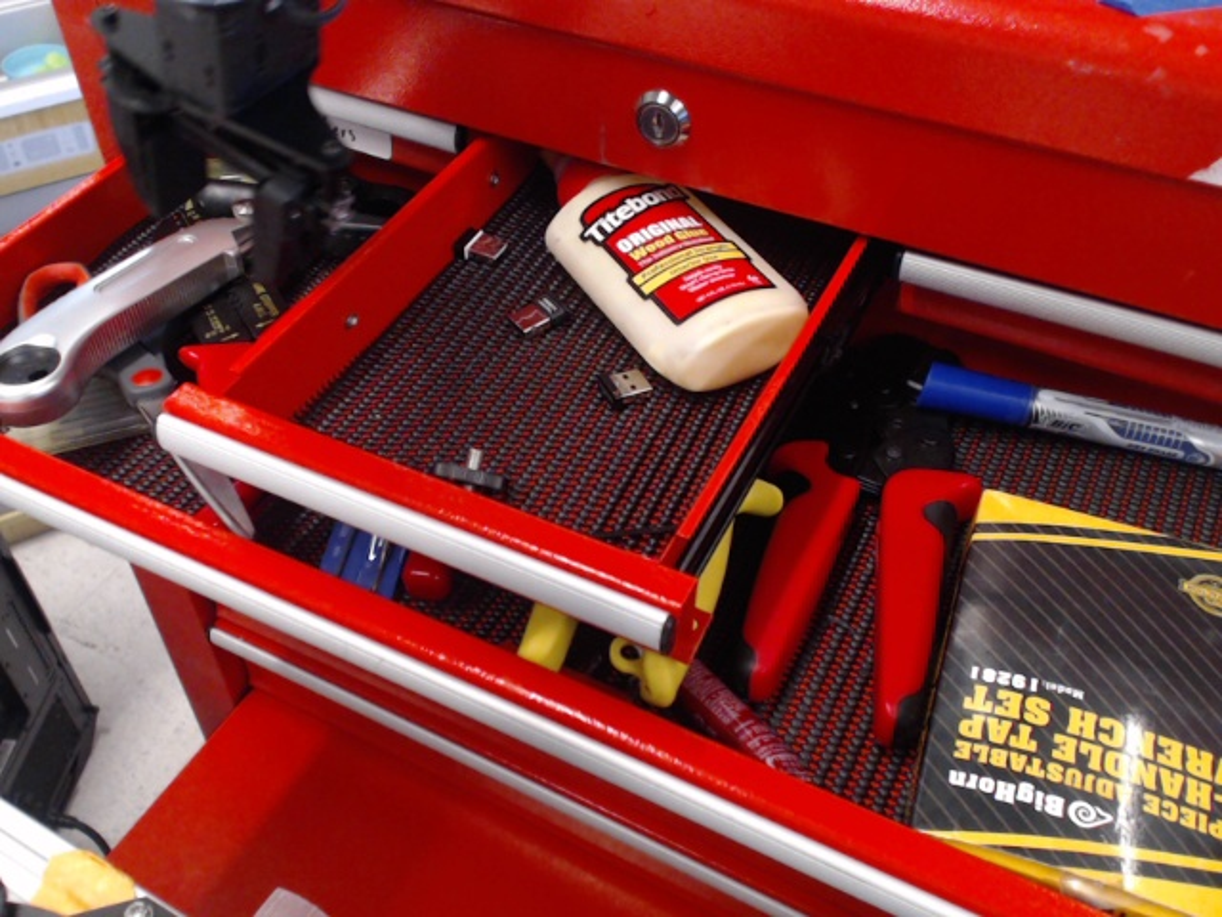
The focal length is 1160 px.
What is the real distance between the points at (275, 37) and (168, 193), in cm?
9.1
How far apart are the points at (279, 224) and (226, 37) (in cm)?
6.0
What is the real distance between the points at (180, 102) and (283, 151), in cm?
3.7
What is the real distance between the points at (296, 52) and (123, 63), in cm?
6.1
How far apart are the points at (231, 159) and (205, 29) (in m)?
0.053
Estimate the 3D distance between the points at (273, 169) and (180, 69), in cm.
4.0
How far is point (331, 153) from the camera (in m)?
0.361
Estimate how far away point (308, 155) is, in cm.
35.9
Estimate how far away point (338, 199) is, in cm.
37.6
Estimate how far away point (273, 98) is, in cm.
37.0
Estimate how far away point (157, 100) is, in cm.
38.5
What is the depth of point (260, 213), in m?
0.376
